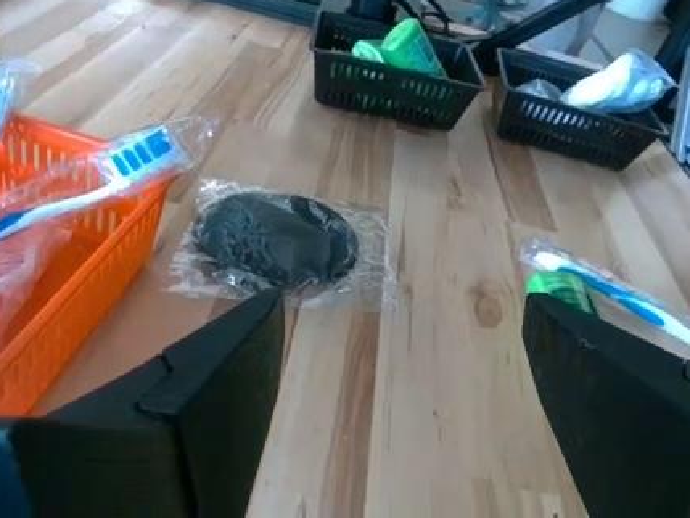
**Question:** How far forward until the jaws are level with the orange tray at [82, 298]? Roughly is fine. Say it as you would aloud.
**Answer:** Four inches.

**Question:** The orange tray at [82, 298] right of the gripper?
**Answer:** No.

